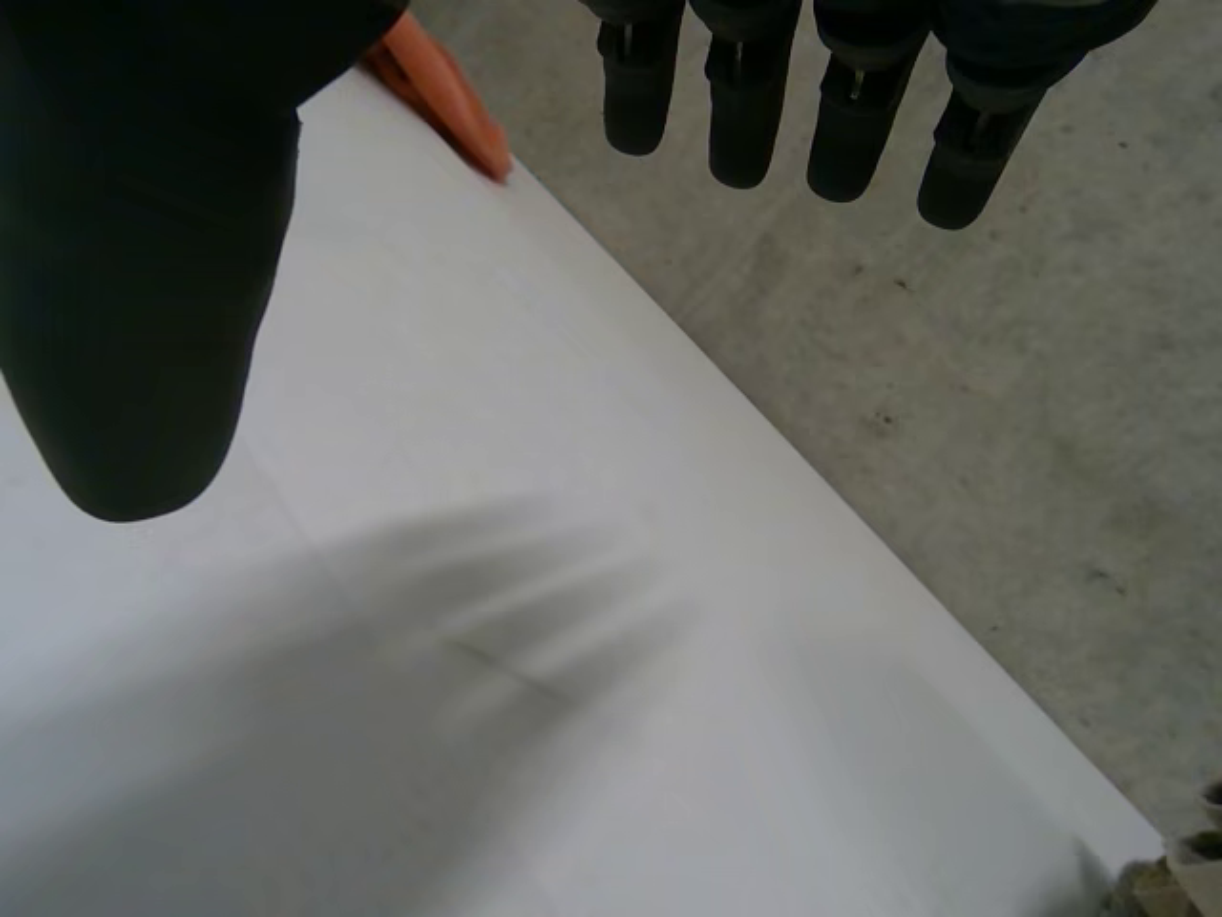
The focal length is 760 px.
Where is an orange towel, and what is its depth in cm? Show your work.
Position in the image: (409, 62)
Endpoints: (429, 122), (468, 82)
Span in the image = sqrt((468 - 429)^2 + (122 - 82)^2) = 56 px
True span: about 5.1 cm
Distance = focal length * true span / span in the image = 760 * 5.1 / 56 = 69.2 cm
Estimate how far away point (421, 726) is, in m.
0.203
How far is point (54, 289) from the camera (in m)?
0.072
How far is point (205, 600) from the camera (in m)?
0.187
